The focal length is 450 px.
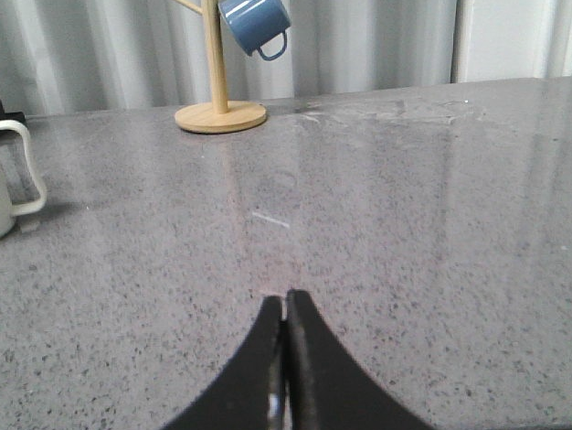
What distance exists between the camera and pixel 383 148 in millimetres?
492

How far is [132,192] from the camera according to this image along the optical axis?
425 mm

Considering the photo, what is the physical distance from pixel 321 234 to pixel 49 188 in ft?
0.939

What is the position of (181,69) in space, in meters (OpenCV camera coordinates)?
(-0.177, -0.247, 0.758)

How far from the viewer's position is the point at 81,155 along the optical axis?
0.532 m

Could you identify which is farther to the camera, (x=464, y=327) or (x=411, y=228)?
(x=411, y=228)

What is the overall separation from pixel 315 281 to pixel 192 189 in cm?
18.8

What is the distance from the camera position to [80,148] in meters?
0.558

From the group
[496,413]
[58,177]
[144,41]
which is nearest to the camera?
[496,413]

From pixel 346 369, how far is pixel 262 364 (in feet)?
0.048

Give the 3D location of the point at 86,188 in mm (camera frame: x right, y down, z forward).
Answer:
(-195, -25, 439)

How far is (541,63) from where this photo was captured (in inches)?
29.23

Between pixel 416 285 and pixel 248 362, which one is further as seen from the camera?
pixel 416 285

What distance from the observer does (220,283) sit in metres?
0.284

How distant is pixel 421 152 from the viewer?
473mm

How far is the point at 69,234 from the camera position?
14.02 inches

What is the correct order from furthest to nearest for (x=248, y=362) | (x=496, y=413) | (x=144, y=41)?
1. (x=144, y=41)
2. (x=496, y=413)
3. (x=248, y=362)

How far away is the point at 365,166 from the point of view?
0.448 metres

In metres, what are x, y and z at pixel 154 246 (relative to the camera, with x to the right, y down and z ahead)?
(-0.096, 0.023, 0.330)

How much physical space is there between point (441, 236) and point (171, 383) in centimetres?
20.4

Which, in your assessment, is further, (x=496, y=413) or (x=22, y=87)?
(x=22, y=87)

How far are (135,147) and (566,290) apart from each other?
0.465 meters

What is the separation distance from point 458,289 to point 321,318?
0.631 feet
